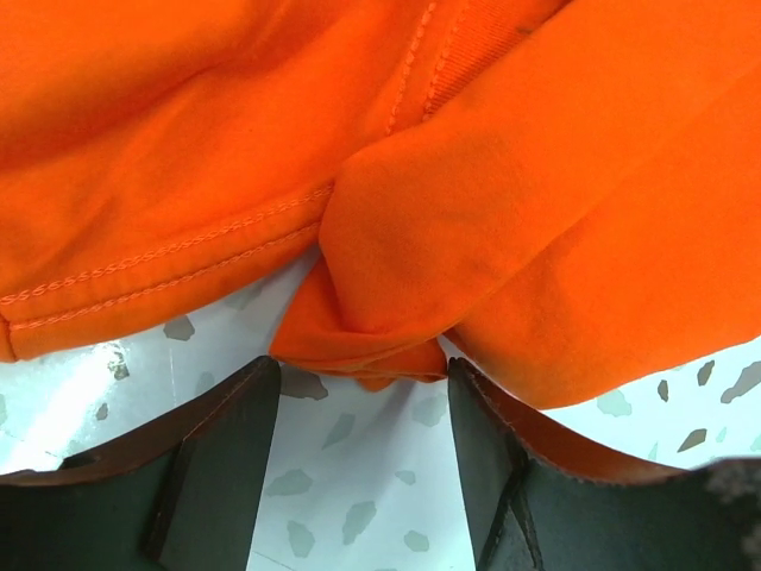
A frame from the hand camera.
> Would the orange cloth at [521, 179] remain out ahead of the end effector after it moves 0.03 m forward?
No
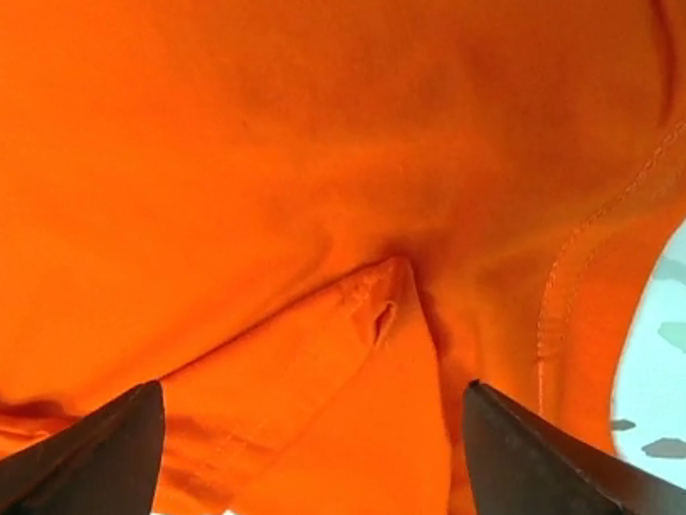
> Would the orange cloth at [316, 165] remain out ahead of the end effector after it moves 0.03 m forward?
Yes
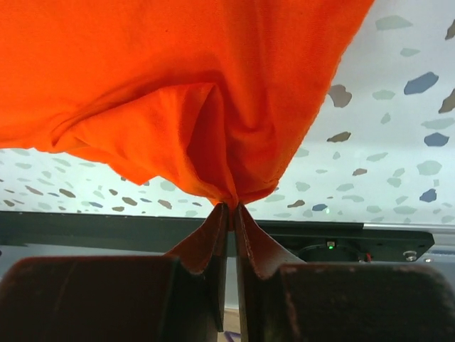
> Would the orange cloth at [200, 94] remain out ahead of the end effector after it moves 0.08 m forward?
No
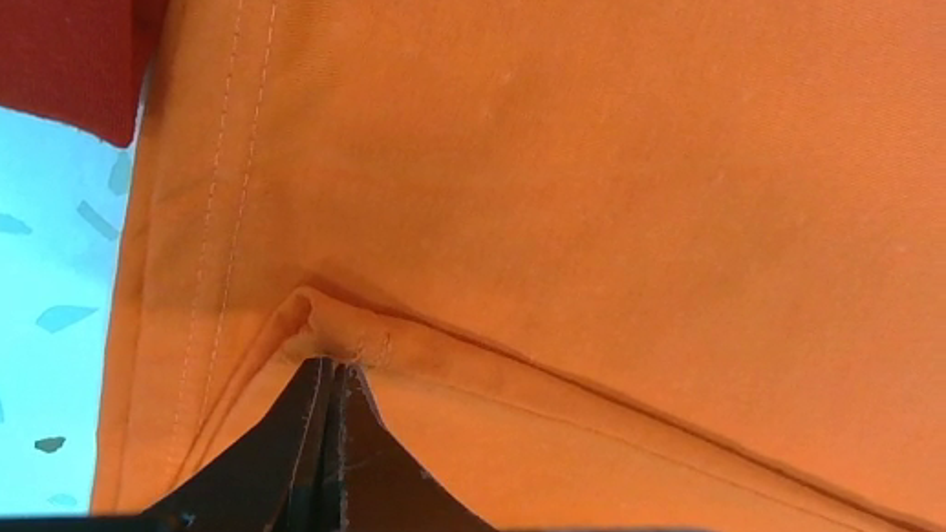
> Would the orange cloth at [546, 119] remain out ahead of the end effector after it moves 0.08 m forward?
No
